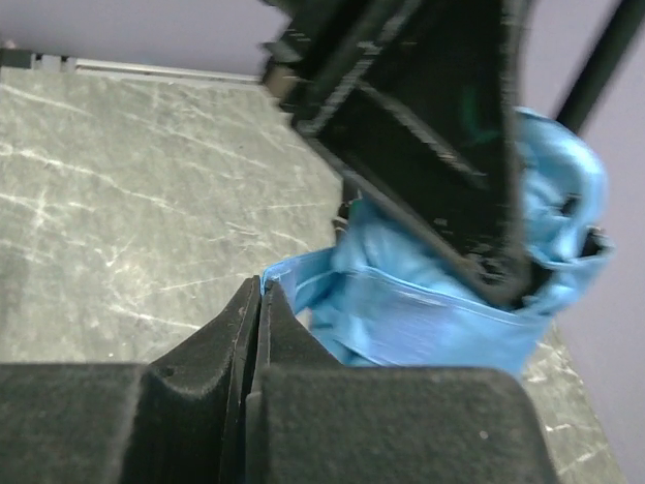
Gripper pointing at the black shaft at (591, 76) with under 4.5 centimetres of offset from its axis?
No
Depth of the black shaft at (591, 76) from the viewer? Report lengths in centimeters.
12 centimetres
